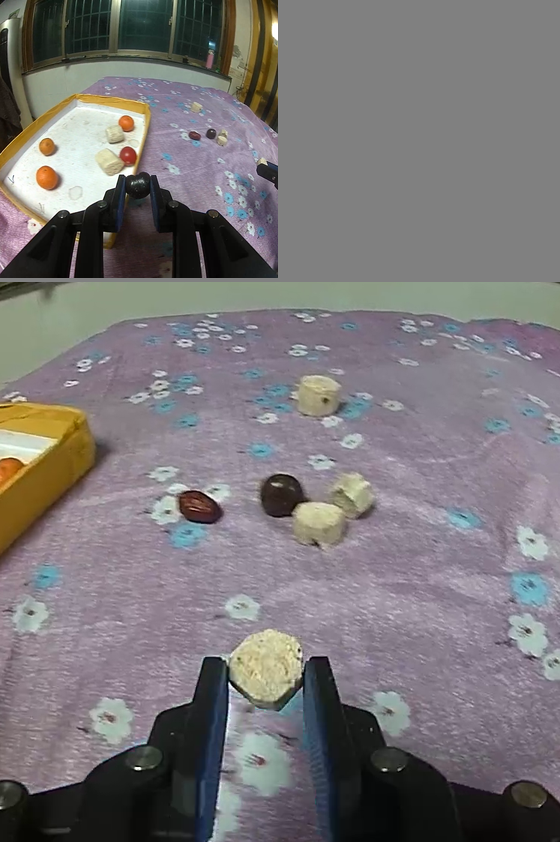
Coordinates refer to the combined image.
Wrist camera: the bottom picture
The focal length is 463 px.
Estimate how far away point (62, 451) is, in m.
0.298
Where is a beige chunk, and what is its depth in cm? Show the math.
Location: (264, 664)
Endpoints: (242, 695), (298, 639)
Apparent span = sqrt((298 - 242)^2 + (695 - 639)^2) = 79 px
Real span ≈ 2.1 cm
Distance from the camera = focal length * real span / apparent span = 463 * 2.1 / 79 = 12.3 cm
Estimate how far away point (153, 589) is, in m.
0.235
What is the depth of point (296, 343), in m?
0.537
